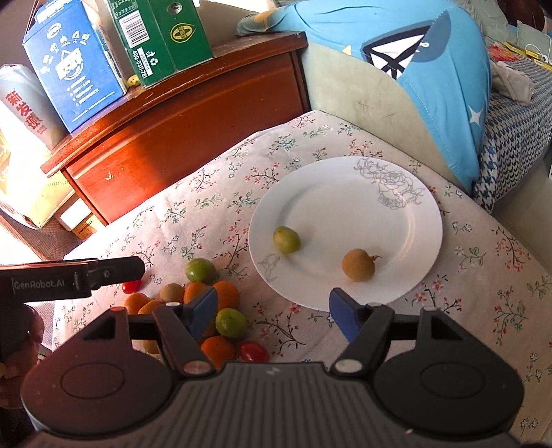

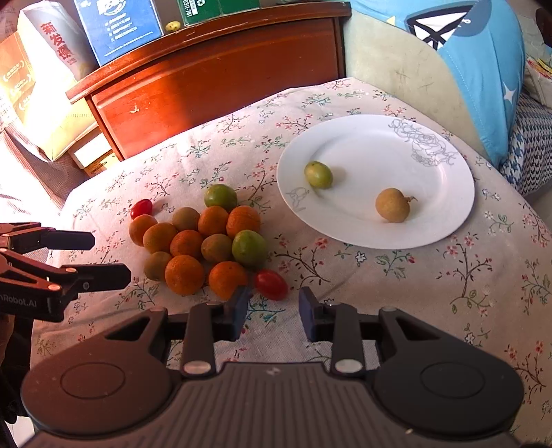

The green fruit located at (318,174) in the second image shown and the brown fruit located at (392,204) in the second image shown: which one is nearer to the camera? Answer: brown fruit
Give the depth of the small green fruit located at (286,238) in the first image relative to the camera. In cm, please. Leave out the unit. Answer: 24.6
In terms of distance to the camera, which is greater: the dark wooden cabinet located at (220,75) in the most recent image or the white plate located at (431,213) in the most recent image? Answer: dark wooden cabinet
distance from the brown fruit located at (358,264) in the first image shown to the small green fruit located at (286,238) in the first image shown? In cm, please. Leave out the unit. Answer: 7.4
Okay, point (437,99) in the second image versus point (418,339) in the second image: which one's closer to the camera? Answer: point (418,339) in the second image
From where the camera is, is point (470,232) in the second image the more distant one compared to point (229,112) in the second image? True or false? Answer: false
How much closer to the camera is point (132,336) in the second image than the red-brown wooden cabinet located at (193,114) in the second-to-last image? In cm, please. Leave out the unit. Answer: 29.5
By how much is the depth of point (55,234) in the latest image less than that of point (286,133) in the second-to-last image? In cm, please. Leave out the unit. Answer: 24.4
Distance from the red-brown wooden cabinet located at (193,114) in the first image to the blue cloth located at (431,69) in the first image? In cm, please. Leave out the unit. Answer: 34.2
